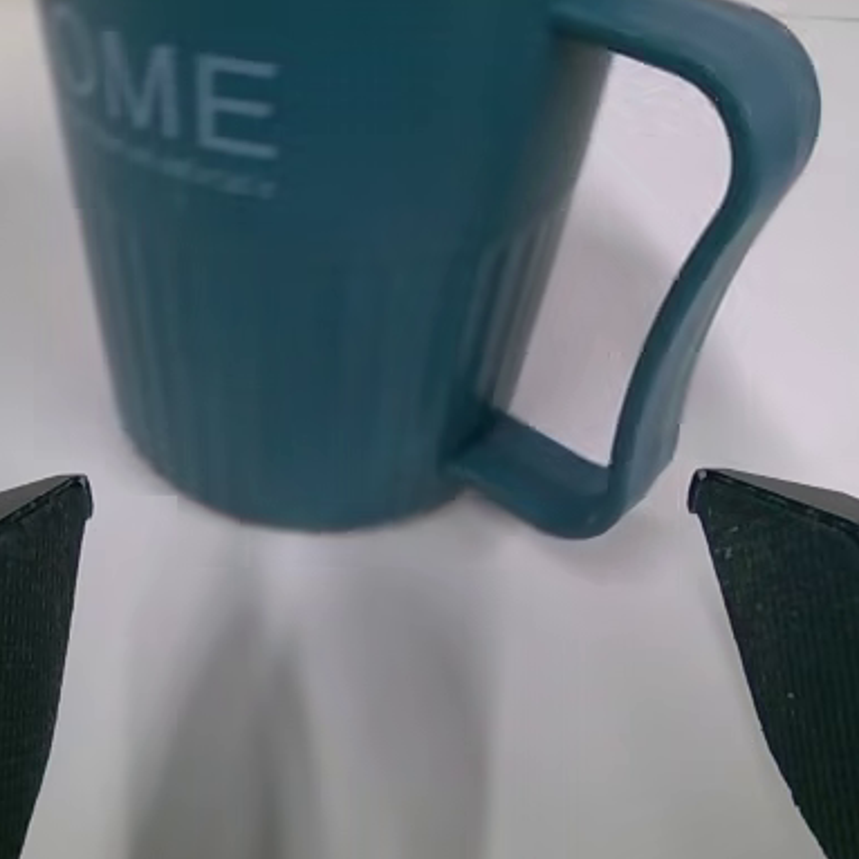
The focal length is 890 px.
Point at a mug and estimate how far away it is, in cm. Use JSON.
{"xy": [328, 122], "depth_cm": 9.4}
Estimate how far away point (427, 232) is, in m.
0.106
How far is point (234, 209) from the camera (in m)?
0.104
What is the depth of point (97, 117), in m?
0.105
